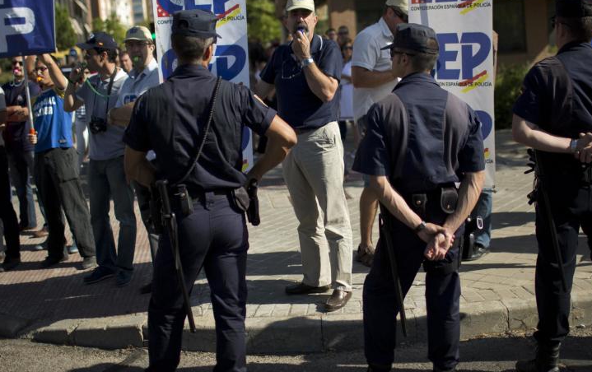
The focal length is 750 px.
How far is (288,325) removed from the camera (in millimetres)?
5031

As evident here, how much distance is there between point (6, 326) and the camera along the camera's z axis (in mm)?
5669

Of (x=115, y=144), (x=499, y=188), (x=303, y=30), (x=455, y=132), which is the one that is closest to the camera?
(x=455, y=132)

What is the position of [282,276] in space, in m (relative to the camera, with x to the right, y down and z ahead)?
(-0.12, 0.75, 6.24)

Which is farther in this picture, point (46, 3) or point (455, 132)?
point (46, 3)

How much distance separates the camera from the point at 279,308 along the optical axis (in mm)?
5353

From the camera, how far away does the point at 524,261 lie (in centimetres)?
624

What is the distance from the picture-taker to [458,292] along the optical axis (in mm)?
3914

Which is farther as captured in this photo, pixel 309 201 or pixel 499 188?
pixel 499 188

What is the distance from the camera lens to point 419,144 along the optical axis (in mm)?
3790

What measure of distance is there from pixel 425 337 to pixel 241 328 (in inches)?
62.1

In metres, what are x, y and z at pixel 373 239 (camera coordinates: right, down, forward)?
(0.74, 0.51, 7.17)

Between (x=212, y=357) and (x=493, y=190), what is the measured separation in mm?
2703

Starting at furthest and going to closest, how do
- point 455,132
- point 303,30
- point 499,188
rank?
1. point 499,188
2. point 303,30
3. point 455,132

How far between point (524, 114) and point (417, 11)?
6.13 ft

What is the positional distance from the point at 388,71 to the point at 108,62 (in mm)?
2346

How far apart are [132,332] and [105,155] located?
1.72m

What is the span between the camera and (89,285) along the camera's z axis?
652cm

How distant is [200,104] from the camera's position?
3.83 meters

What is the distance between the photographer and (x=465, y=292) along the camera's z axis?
17.8ft

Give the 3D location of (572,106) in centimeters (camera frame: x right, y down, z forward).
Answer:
(150, -43, 406)

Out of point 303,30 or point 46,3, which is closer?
point 303,30

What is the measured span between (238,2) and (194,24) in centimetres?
165
